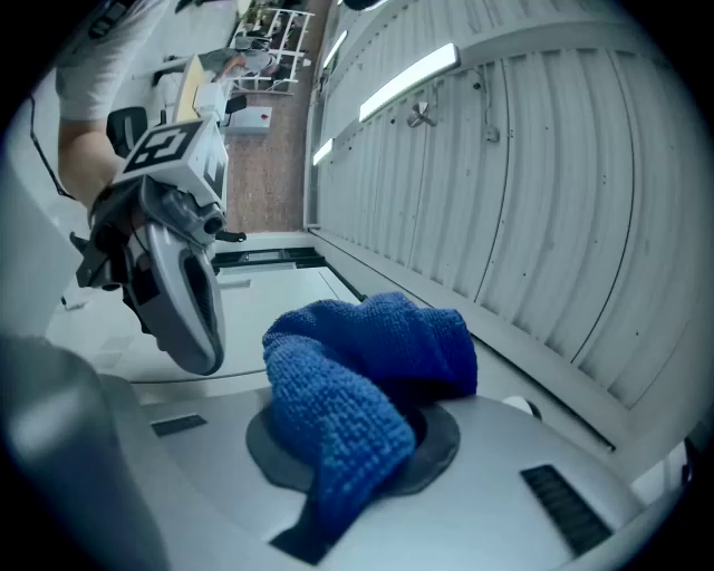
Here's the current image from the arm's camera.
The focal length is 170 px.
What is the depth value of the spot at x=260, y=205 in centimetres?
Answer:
384
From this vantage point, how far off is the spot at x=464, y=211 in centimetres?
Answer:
110
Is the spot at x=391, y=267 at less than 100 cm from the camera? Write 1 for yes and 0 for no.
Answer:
0
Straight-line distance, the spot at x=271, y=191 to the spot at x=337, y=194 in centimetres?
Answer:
200
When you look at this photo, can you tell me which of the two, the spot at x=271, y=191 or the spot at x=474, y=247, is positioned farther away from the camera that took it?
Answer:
spot at x=271, y=191
